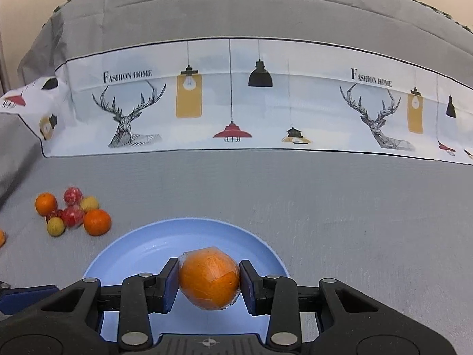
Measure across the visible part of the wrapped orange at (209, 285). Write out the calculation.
True size ≈ 3.3 cm
Opposite edges: (209, 247), (209, 310)
Size in pixels = 310 − 247 = 63 px
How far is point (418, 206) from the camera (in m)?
0.306
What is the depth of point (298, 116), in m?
0.529
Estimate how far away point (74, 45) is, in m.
0.497
